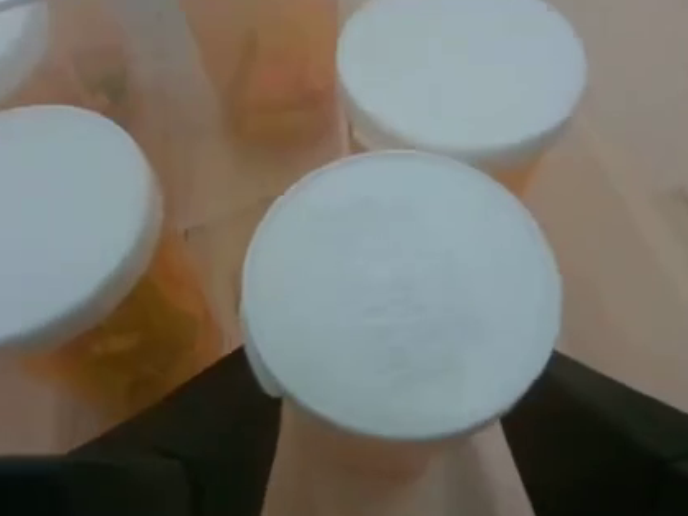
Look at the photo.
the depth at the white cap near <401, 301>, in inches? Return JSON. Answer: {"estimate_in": 2.9}
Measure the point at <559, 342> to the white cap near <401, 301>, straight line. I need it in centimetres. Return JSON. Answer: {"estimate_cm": 8.2}
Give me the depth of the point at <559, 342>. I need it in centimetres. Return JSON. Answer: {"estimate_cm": 13.9}
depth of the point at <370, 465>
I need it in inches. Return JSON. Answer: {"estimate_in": 4.9}
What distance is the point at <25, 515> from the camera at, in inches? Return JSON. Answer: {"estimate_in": 1.4}
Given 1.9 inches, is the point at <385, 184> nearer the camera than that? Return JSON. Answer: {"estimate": false}
